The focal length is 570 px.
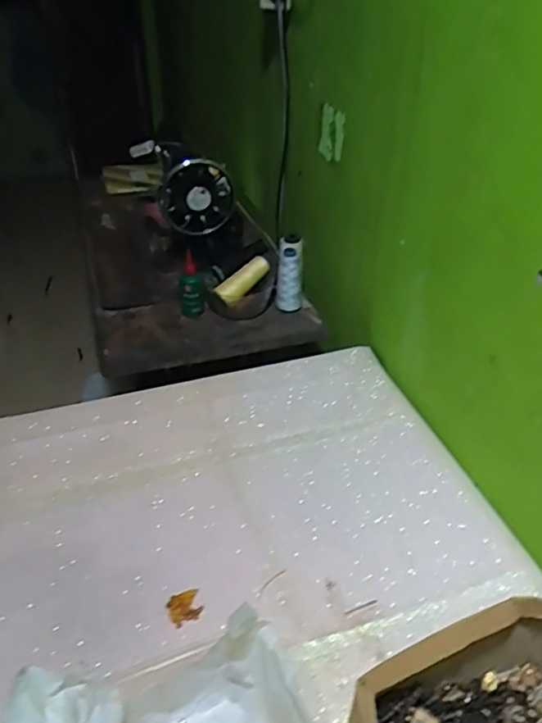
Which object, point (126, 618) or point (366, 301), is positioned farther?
point (366, 301)

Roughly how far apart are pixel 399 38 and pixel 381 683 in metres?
0.675

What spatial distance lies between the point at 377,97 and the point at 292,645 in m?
0.672

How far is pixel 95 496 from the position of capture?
70.4cm

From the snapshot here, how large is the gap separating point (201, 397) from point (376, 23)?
54.9 cm

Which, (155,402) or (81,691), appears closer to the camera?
(81,691)

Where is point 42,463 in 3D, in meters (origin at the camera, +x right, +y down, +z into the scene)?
(-0.299, 0.133, 0.740)

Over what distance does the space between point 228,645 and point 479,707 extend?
220 millimetres

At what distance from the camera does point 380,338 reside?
0.889m

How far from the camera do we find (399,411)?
2.689 ft

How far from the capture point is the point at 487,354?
0.637m

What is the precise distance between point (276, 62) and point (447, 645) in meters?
0.994

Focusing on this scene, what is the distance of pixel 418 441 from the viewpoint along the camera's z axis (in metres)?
0.774

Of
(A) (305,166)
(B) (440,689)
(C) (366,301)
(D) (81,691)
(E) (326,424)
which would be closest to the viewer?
(D) (81,691)

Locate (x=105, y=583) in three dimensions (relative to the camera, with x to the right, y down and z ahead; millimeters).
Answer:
(-178, 237, 606)

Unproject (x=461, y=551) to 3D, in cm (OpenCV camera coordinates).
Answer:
(21.2, 21.1, 62.9)

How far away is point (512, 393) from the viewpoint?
0.619 meters

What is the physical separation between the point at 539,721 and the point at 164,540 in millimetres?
399

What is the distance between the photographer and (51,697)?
42.9cm

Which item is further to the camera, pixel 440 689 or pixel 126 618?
pixel 126 618

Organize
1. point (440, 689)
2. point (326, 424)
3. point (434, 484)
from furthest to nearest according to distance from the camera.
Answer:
point (326, 424)
point (434, 484)
point (440, 689)

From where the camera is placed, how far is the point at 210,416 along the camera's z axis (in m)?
0.806

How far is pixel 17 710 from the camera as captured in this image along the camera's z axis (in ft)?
1.322
